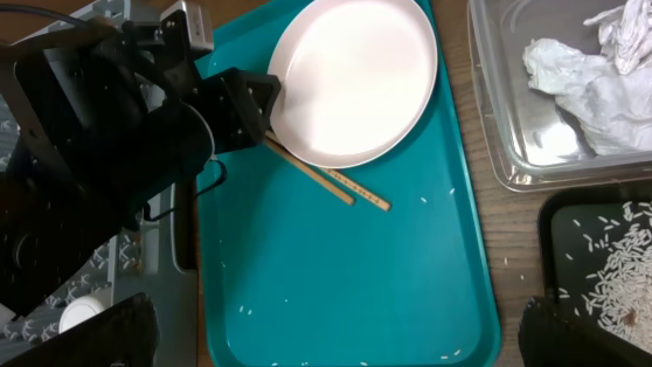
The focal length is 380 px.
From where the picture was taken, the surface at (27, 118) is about 22 cm away.
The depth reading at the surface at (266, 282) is 41 cm.
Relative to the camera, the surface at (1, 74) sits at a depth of 21 cm.
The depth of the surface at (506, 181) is 31 cm.
